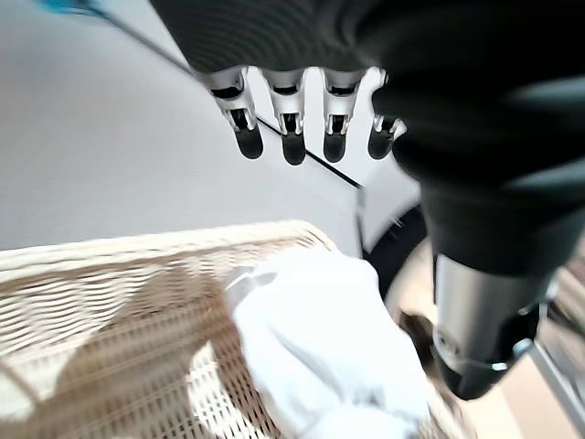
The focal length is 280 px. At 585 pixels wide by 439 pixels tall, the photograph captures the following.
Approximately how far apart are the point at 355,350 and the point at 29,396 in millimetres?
220

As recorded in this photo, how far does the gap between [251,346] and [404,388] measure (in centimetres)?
11.6

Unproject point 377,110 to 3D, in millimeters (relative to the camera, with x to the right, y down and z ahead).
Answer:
(17, -27, 61)

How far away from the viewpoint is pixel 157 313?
253 millimetres

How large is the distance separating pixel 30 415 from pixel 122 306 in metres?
0.081

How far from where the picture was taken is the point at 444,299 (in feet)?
0.251

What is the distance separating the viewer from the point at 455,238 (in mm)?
63

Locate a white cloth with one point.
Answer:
(320, 338)

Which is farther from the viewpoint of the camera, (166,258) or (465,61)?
(166,258)

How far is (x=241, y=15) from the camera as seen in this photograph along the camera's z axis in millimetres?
61

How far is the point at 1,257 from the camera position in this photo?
16.1 centimetres

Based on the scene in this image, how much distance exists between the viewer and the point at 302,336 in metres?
0.222

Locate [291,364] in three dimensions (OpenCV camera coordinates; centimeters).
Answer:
(-0.6, 9.7, 21.6)

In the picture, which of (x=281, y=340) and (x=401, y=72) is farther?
(x=281, y=340)

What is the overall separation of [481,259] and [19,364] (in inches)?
10.62

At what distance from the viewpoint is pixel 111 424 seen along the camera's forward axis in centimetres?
19.8

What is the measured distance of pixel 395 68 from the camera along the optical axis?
0.172 feet

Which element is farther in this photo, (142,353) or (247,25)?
(142,353)
